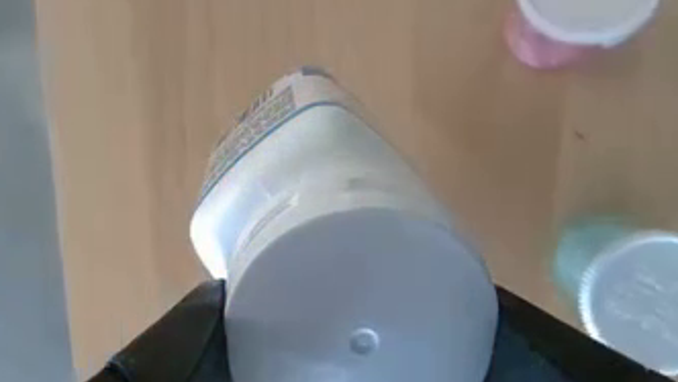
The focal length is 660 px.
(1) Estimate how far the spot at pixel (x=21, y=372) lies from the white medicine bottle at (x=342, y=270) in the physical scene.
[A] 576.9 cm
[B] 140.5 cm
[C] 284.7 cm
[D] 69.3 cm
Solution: [B]
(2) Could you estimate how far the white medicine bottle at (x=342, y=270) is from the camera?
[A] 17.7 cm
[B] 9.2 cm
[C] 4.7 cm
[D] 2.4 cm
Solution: [B]
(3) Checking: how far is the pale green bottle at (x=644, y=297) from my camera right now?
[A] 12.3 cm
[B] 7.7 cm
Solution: [A]
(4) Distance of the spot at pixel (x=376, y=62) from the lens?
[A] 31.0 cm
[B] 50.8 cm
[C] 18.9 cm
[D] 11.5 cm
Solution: [C]
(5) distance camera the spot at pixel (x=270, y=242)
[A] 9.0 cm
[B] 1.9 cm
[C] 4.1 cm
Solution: [A]
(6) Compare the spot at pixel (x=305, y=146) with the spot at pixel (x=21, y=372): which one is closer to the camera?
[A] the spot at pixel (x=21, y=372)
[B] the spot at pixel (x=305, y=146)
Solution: [B]
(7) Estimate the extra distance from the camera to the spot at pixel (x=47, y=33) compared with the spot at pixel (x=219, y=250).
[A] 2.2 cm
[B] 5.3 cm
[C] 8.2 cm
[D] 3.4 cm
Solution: [C]
